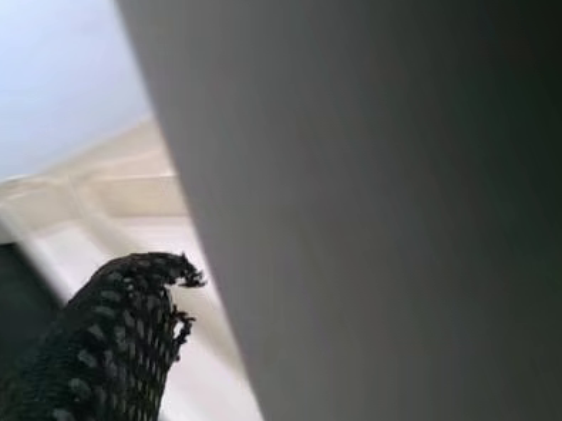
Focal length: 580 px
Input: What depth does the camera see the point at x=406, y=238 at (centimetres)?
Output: It's roughly 6 centimetres from the lens.
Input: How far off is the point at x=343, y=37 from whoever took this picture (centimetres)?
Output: 8 centimetres or so.
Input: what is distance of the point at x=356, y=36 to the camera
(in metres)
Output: The depth is 0.08 metres.
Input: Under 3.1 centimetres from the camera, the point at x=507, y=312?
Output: no
